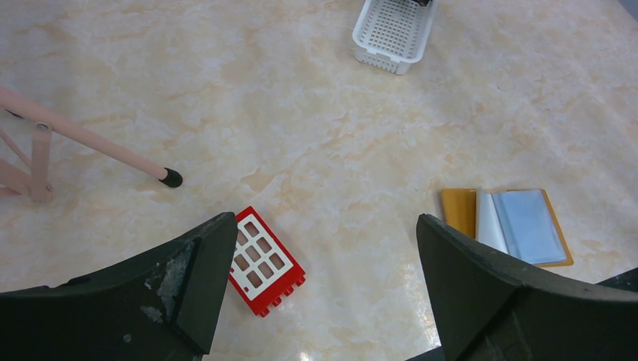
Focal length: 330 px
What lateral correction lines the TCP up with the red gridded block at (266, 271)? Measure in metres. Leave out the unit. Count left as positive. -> 0.059
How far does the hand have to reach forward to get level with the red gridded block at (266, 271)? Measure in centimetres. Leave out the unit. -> 6.2
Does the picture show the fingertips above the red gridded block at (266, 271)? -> yes
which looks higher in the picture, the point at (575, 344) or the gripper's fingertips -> the gripper's fingertips
